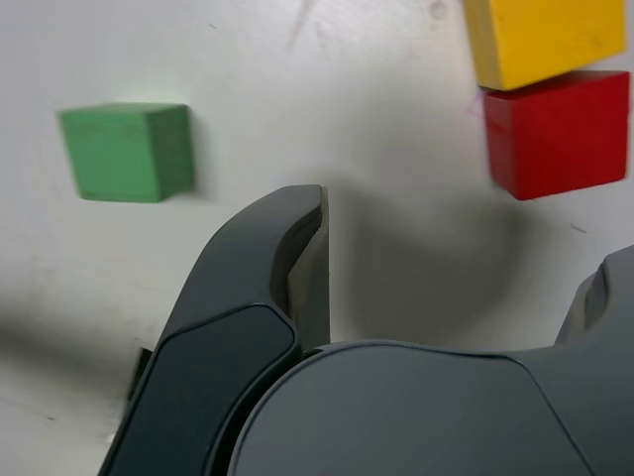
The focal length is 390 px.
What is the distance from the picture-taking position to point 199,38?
0.588ft

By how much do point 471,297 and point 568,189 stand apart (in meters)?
0.08

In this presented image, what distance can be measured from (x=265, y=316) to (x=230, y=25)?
0.15 metres

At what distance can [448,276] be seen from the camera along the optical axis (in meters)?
0.21

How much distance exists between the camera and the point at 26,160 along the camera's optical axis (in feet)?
0.73

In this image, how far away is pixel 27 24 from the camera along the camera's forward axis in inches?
7.44

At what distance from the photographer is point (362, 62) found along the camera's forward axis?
173 mm

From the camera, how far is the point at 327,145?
0.19m

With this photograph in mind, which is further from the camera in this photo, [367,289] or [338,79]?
[367,289]

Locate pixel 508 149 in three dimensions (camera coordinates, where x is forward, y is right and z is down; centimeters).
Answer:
(15.7, 8.0, -3.7)

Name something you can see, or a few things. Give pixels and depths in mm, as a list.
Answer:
- yellow cube [545, 39]: 138 mm

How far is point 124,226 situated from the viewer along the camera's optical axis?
23.0cm

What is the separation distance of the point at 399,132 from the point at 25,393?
0.35 meters

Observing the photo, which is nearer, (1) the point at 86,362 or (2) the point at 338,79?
(2) the point at 338,79

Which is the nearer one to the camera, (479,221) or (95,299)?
(479,221)

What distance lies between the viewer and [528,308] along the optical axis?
0.21m

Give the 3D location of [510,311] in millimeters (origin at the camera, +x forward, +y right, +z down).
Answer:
(213, 109, 41)

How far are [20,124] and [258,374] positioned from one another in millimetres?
230
